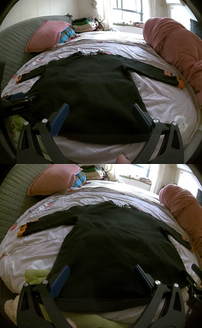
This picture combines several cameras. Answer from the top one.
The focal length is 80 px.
Judging from the image, how far is pixel column 76, row 88 from the striped cloth at column 66, row 34 (mm)? A rough figure will do. Spell it out.
Answer: Eight hundred ninety-three millimetres
Now determine: pixel column 123, row 18 or the pink pillow at column 46, row 35, which is farther from the camera?
Answer: Pixel column 123, row 18
Compute the depth of the bed at column 164, row 104 in camera coordinates. Use mm. A rough figure will do. Spell it out.
Answer: One hundred seventy millimetres
Estimate depth: the striped cloth at column 66, row 34. Use mm. A rough figure will do. Spell it out.
Answer: Seven hundred sixty-eight millimetres
How far off is pixel column 62, row 37 from whoever took this picture (mm)? A rough figure will do. Spell it out.
Answer: Six hundred ninety-one millimetres
